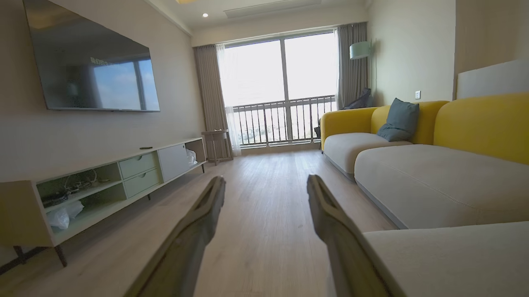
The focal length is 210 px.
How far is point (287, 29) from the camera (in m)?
3.234
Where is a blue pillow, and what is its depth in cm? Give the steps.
Position in the image: (398, 119)
Opposite edges: (391, 141), (411, 103)
Apparent span = sqrt((411 - 391)^2 + (141 - 103)^2) = 43 px
Physical span ≈ 32.4 cm
Depth = focal length * physical span / apparent span = 210 * 32.4 / 43 = 158.2 cm
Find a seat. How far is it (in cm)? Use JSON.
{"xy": [450, 260], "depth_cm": 36.4}
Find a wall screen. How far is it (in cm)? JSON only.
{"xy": [91, 66], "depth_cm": 155.0}
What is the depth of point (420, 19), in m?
1.857
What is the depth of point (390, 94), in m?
2.468
